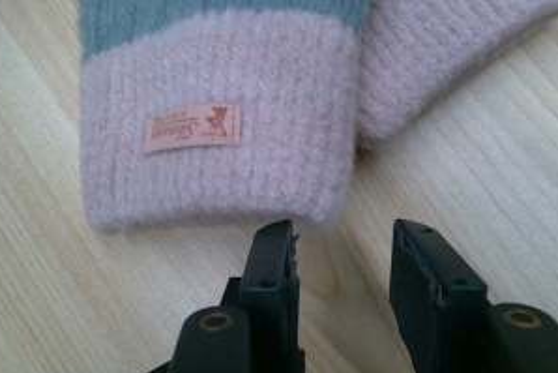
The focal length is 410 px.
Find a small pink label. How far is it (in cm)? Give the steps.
Pixel: (191, 128)
Edge pixels: (190, 106), (194, 146)
Apparent size = √((194 − 190)² + (146 − 106)²) = 40 px
Physical size ≈ 1.0 cm
Depth = focal length × physical size ÷ apparent size = 410 × 1.0 ÷ 40 = 10.2 cm
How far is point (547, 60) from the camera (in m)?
0.122
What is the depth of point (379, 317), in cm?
12.0
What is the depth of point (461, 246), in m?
0.121
